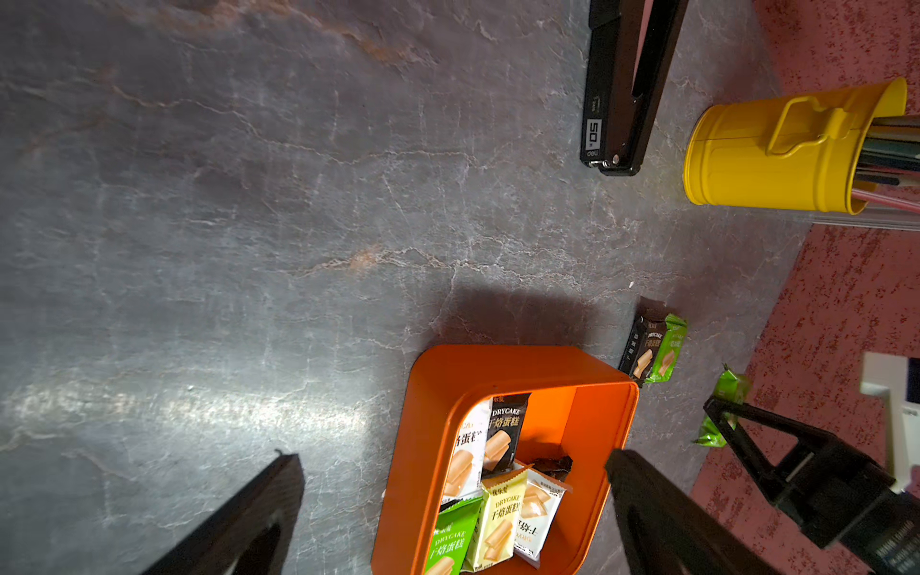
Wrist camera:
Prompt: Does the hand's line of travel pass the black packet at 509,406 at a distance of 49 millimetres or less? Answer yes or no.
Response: no

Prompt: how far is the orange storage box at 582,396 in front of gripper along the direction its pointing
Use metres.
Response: 0.173 metres from the fingertips.

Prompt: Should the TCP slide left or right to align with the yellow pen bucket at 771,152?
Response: Looks like right.

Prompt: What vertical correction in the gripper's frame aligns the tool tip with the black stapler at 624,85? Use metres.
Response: The up/down move of the end effector in its own frame that lines it up with the black stapler at 624,85 is 0.103 metres up.

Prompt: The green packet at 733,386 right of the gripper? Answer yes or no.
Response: yes

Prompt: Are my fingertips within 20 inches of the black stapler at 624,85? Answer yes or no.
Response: yes

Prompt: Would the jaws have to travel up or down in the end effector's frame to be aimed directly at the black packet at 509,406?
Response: In the gripper's own frame, the vertical direction toward the black packet at 509,406 is down.

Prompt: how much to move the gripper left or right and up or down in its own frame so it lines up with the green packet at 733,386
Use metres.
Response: In the gripper's frame, pointing the fingers straight at the green packet at 733,386 calls for a shift of 0.259 metres to the right and 0.127 metres down.

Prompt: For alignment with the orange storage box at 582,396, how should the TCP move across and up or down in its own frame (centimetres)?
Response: You'd move 12.3 centimetres to the right and 14.4 centimetres down.

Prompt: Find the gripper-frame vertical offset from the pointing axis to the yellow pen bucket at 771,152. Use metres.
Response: The gripper's vertical error to the yellow pen bucket at 771,152, expressed in its own frame, is 0.061 metres up.

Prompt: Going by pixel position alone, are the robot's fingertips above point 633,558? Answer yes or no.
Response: Yes.

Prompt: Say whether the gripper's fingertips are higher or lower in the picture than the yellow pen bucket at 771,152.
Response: The gripper's fingertips are lower in the picture.

